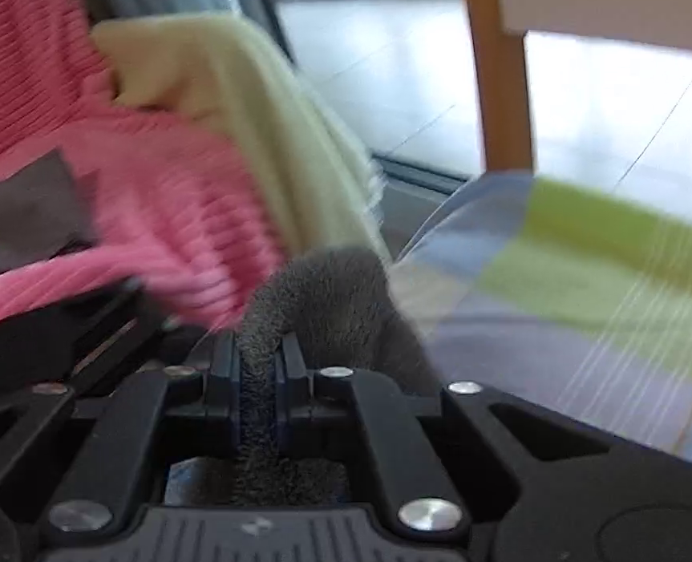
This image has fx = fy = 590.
The real-world distance between point (196,156) and point (78,42) is approximately 41.7 centimetres.
As for point (309,224) and point (394,135), the farther away is point (394,135).
Along the camera's viewing axis, point (372,421) is 8.2 centimetres out.
The camera sees point (82,130) at a depth of 84.9 centimetres.
Judging by eye, point (459,78) is 178.8 centimetres from the camera.
Seen from the camera, point (78,42) lies at a depth of 87.3 centimetres.
